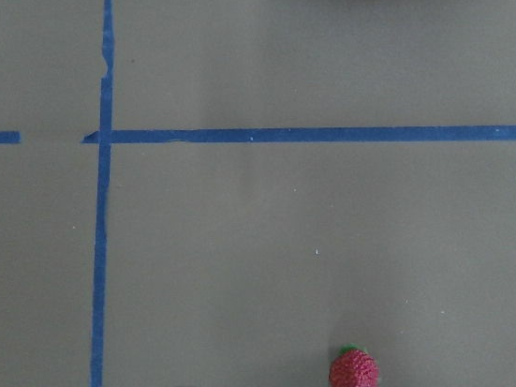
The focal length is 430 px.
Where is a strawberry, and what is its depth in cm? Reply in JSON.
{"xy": [353, 368], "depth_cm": 26.7}
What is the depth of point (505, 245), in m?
0.280
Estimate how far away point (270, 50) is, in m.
0.308
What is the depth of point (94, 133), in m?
0.325
